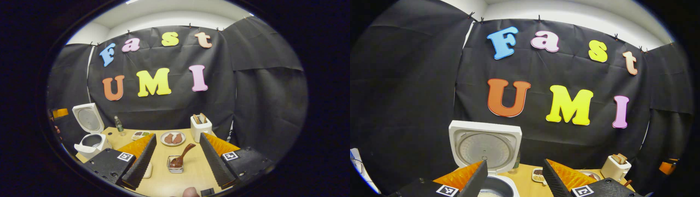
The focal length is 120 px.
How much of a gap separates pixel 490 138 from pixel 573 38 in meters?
0.972

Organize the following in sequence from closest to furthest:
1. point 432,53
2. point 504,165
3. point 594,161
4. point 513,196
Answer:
point 513,196
point 504,165
point 432,53
point 594,161

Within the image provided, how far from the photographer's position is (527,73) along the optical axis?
2.781ft

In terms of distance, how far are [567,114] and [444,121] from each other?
900 mm

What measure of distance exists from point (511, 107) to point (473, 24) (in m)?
0.950

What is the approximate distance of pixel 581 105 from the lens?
0.805m

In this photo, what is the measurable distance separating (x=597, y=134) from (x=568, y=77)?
1.729ft

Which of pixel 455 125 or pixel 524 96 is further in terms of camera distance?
pixel 524 96

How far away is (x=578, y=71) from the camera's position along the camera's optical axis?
2.664 ft

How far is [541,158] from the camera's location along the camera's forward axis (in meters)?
0.787

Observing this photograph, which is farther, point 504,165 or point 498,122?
point 498,122

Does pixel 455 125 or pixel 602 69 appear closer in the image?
pixel 455 125

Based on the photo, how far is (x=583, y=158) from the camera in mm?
747

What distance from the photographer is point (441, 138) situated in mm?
687

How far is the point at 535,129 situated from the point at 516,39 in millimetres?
787

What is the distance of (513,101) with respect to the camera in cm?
84.1

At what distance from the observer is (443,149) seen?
69.2cm

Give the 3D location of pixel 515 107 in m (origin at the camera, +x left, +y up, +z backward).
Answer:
(0.067, -0.067, -0.837)

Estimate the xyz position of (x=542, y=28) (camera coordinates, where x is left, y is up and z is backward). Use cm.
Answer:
(-15.2, 65.7, -82.8)

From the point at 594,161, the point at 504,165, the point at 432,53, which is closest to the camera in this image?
the point at 504,165

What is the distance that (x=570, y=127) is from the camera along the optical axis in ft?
2.622

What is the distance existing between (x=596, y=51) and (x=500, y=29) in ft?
2.618

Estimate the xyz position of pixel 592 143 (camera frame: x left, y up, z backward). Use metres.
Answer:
(-0.515, -0.369, -0.747)
